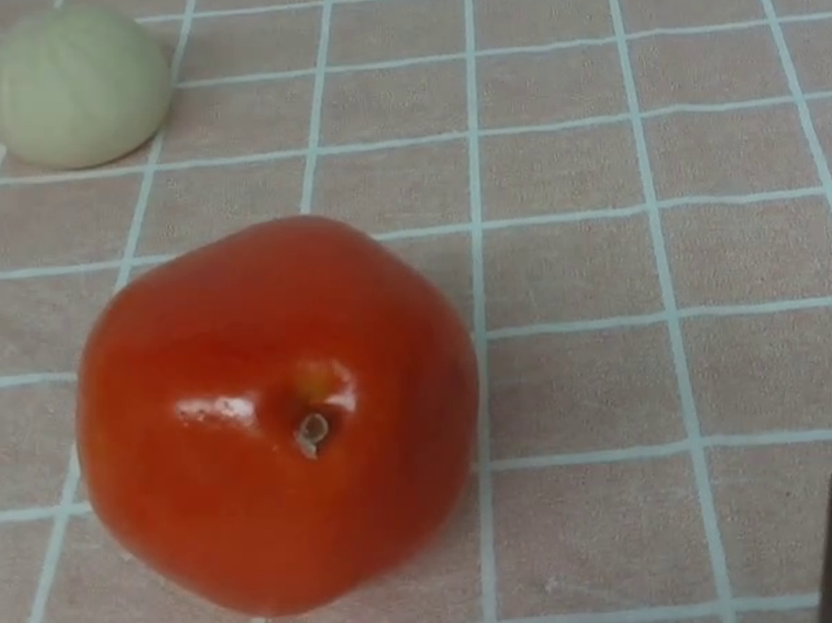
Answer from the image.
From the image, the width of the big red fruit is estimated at 0.079 meters.
